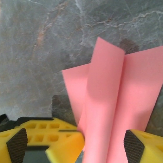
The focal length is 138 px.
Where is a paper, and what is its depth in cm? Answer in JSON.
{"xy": [119, 98], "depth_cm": 10.0}
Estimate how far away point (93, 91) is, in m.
0.11
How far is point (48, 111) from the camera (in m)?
0.18
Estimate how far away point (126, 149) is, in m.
0.09
